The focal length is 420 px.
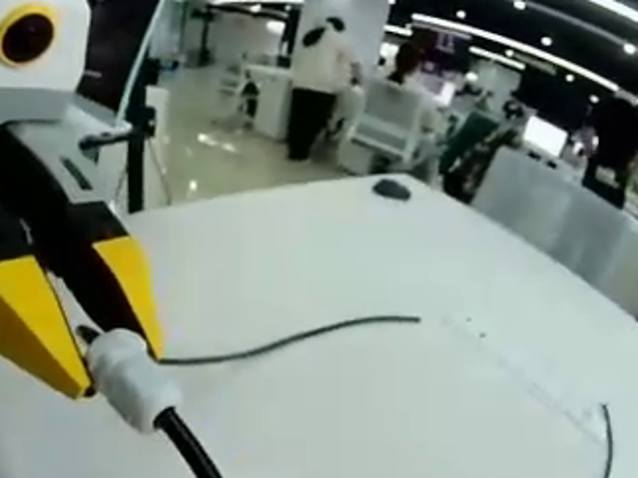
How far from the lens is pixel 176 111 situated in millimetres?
4480

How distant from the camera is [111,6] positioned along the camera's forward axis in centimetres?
61.7

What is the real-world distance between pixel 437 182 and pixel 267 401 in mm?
2739

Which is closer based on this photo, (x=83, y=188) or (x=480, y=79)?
(x=83, y=188)

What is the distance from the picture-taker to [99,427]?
283 millimetres

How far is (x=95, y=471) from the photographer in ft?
0.807

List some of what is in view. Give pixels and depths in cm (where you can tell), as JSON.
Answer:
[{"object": "gland", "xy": [129, 380], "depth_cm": 9.9}, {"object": "cable", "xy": [208, 473]}]

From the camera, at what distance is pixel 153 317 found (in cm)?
12.9

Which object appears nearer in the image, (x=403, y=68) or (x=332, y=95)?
(x=403, y=68)

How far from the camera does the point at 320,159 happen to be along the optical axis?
12.917ft

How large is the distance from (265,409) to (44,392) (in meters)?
0.206

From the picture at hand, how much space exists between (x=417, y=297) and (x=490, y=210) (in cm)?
67.1

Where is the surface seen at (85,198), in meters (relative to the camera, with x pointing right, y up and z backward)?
(-0.090, 0.020, -0.147)

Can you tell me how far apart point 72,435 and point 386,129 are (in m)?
2.942

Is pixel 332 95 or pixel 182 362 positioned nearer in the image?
pixel 182 362

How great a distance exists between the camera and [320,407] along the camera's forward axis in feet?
1.221

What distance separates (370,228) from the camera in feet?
2.622

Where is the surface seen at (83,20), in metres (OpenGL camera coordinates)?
(-0.095, 0.105, -0.149)
